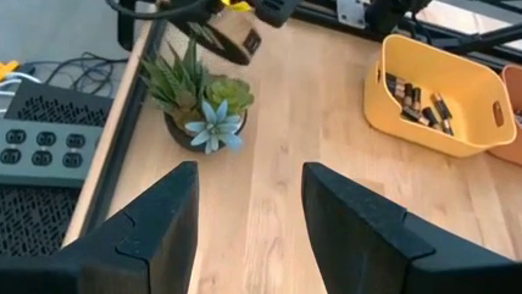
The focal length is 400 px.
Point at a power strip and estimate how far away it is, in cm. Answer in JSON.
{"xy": [21, 153], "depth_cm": 68.1}
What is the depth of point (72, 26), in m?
1.644
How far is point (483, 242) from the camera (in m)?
0.531
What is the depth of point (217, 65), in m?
0.592
